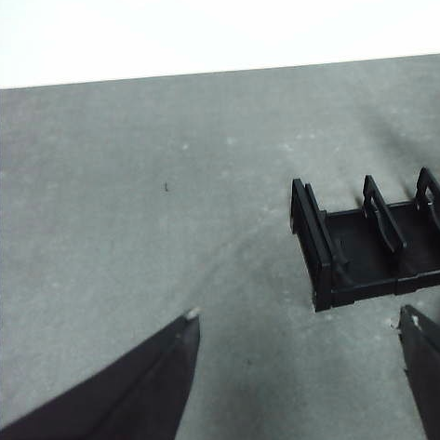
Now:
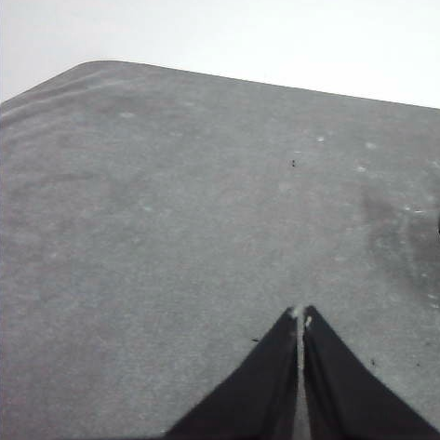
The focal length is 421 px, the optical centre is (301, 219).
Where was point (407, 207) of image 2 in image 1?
[266, 208]
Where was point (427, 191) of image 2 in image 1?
[281, 183]
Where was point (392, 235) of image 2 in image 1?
[255, 243]
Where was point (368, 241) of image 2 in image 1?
[238, 255]
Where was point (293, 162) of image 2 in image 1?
[166, 185]
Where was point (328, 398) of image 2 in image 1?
on the gripper
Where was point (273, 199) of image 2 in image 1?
[156, 237]
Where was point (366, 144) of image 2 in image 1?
[227, 140]
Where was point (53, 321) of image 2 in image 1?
[25, 410]
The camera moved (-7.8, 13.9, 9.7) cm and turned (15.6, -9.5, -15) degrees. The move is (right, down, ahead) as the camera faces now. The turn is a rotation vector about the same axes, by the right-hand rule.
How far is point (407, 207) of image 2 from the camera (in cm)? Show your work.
In image 1: (266, 208)
Lens distortion: small
Without the rotation = (266, 208) rotated by (-15.6, 9.5, 15) degrees = (324, 324)
Shift in y = 324 - 207 = 117 px
Pixels from centre = 324 - 219 = 105 px
Depth = (focal length * move down - pixels from centre * move ahead) / shift = (421 * 13.9 - 105 * 9.7) / 117 = (5851.9 - 1018.5) / 117 = 4833.4 / 117 = 41.3 cm
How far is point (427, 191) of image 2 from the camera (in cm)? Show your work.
In image 1: (281, 183)
Lens distortion: small
Without the rotation = (281, 183) rotated by (-15.6, 9.5, 15) degrees = (346, 303)
Shift in y = 303 - 191 = 112 px
Pixels from centre = 303 - 219 = 84 px
Depth = (focal length * move down - pixels from centre * move ahead) / shift = (421 * 13.9 - 84 * 9.7) / 112 = (5851.9 - 814.8) / 112 = 5037.1 / 112 = 45.0 cm
